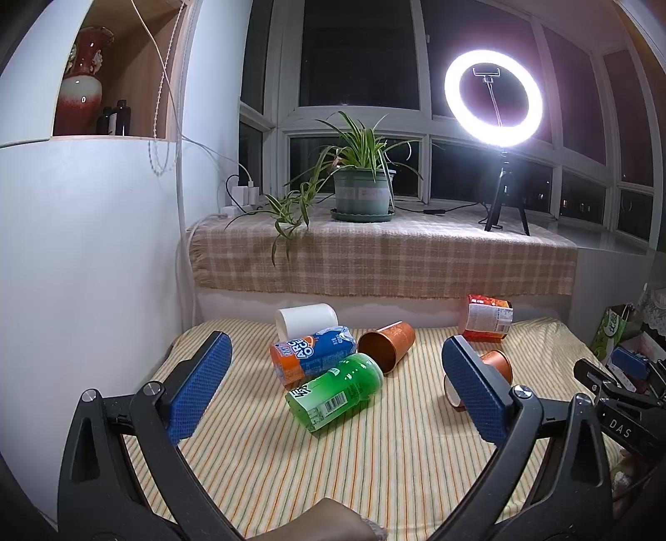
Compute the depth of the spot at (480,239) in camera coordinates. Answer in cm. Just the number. 44.5
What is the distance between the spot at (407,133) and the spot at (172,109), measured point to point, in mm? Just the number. 984
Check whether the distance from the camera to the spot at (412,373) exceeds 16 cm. yes
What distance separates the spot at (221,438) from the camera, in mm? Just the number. 238
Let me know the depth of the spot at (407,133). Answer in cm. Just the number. 104.1
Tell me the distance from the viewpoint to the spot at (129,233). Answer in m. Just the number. 0.329
